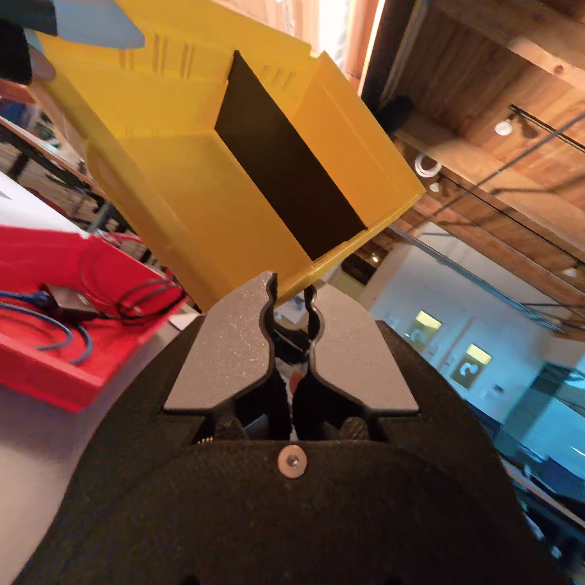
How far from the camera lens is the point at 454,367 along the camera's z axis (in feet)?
15.17

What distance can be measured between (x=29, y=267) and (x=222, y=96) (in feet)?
1.22

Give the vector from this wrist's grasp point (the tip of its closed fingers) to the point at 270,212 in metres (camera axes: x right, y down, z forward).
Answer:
(-0.022, -0.074, 0.108)

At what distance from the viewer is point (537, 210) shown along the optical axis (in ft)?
9.11

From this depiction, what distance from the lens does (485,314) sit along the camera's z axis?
4.59 meters

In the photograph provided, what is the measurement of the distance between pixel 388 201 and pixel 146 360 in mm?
437

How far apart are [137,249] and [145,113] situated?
325.0 centimetres

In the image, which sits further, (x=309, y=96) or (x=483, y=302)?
(x=483, y=302)

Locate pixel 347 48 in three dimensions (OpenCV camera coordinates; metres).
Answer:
(0.437, -1.948, 1.963)

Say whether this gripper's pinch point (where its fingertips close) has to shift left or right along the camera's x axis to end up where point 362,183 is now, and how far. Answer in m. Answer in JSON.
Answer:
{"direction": "right", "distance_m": 0.091}

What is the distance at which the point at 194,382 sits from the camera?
2.75 inches

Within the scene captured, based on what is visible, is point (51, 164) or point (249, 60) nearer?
point (249, 60)

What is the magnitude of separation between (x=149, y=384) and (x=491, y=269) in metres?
5.82

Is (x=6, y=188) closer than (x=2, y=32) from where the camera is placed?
No

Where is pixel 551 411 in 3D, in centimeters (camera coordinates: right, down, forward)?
(419.7, 193.4, 398.0)

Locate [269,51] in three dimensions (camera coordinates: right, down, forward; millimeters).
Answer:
(-22, -235, 239)

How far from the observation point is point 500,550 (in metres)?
0.04

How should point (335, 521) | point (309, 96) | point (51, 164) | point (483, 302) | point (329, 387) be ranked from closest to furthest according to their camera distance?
1. point (335, 521)
2. point (329, 387)
3. point (309, 96)
4. point (51, 164)
5. point (483, 302)

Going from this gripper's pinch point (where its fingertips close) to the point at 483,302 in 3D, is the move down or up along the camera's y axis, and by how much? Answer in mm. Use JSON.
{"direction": "down", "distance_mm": 188}

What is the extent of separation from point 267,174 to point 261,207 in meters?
0.03

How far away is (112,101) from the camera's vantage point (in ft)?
0.58

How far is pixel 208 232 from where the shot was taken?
0.21 m

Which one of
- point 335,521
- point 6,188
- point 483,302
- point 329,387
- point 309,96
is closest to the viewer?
point 335,521

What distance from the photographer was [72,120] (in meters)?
0.12

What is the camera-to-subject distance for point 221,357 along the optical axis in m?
0.08

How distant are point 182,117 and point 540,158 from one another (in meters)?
3.72

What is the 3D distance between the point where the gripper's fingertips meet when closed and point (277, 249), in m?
0.10
